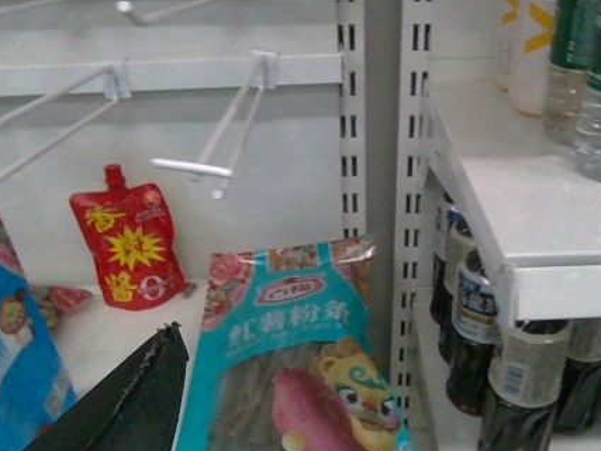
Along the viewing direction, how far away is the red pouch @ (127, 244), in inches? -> about 24.4 inches
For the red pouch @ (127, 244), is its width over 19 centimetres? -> no
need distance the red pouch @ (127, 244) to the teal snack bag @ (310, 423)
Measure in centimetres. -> about 30.6 centimetres
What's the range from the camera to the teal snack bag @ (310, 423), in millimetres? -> about 453 millimetres
